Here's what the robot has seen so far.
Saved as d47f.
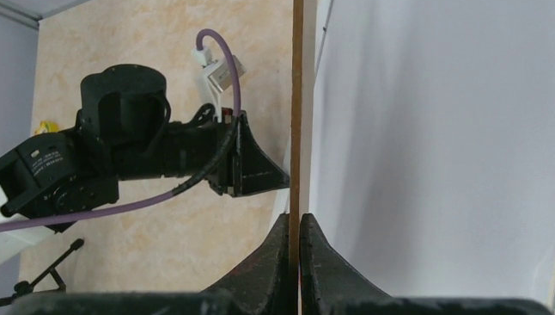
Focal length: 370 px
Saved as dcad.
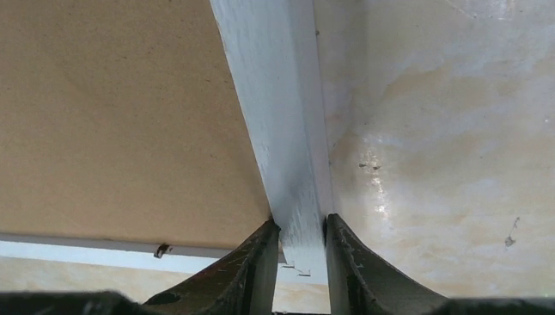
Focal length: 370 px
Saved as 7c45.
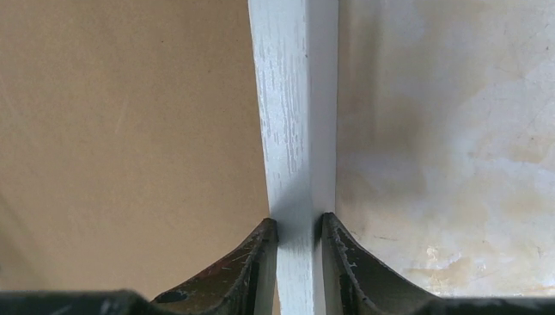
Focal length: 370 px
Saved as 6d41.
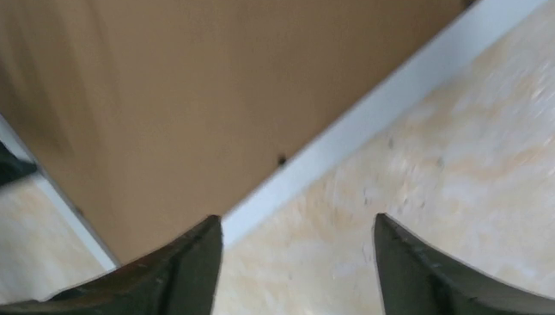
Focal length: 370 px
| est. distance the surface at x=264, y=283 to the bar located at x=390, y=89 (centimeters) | 18.5 |
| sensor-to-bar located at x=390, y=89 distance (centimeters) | 21.3 |
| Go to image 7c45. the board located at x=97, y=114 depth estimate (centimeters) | 19.6 |
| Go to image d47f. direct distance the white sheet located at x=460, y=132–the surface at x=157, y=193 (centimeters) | 47.6 |
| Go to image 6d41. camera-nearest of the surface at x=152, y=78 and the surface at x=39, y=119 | surface at x=152, y=78 |
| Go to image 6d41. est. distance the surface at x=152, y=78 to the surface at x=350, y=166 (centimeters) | 15.9 |
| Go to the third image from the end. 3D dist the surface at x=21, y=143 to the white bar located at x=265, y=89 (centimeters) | 11.3 |
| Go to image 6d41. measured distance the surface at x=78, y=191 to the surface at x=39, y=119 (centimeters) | 7.6 |
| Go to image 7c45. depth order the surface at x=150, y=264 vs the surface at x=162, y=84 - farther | surface at x=150, y=264 |
